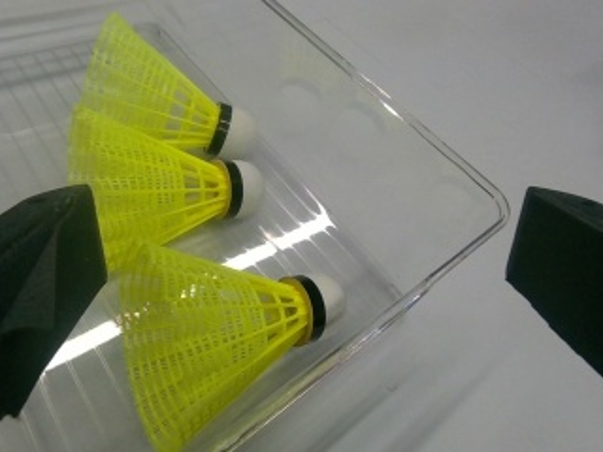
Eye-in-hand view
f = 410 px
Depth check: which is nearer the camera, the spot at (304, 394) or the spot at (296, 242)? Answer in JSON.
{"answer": "spot at (304, 394)"}
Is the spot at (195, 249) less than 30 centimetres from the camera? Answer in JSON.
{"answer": true}
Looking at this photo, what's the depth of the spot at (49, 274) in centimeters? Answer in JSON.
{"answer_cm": 6.8}
